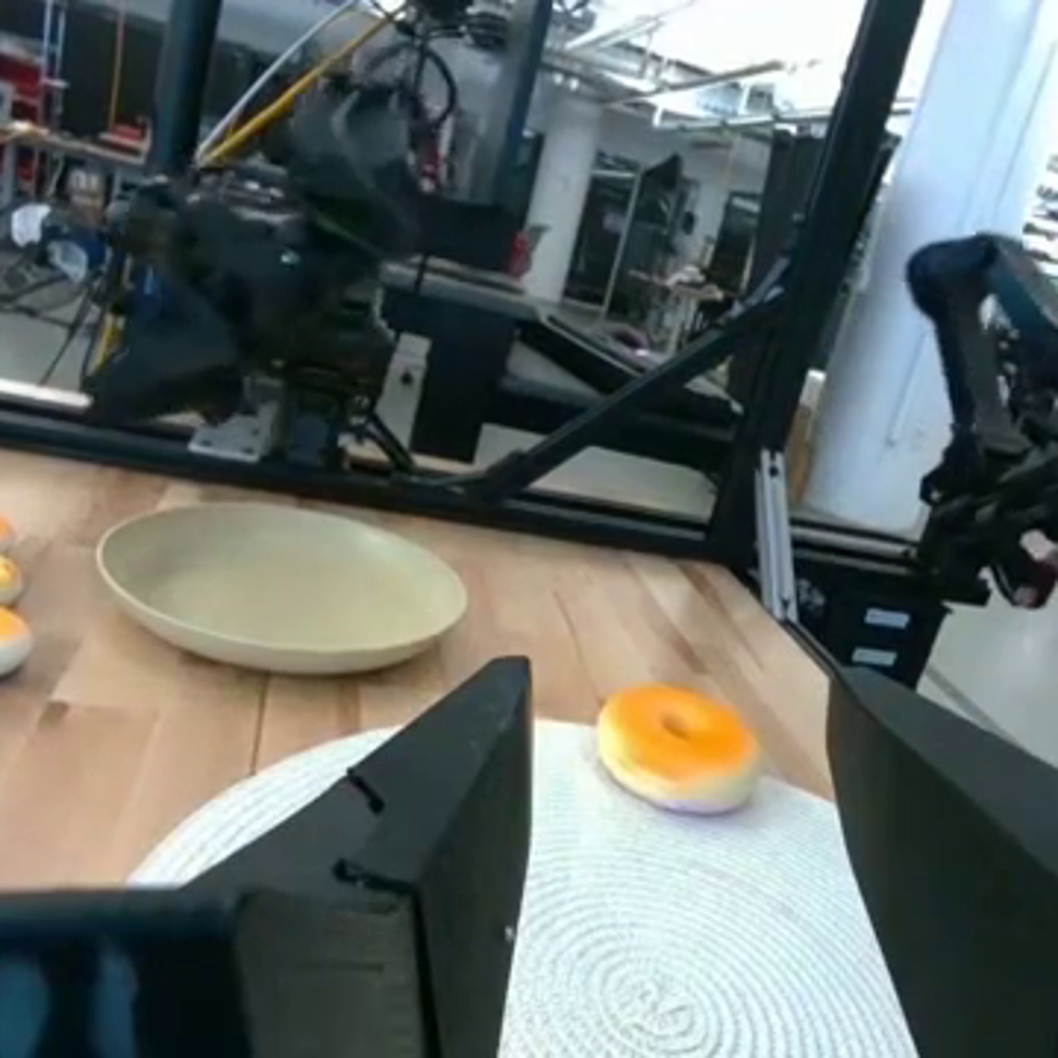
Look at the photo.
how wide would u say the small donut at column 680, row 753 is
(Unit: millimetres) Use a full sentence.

The physical width of the small donut at column 680, row 753 comes out to 75 millimetres.

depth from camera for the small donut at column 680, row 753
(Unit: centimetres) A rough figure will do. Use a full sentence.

In this image, the depth of the small donut at column 680, row 753 is roughly 42 centimetres.

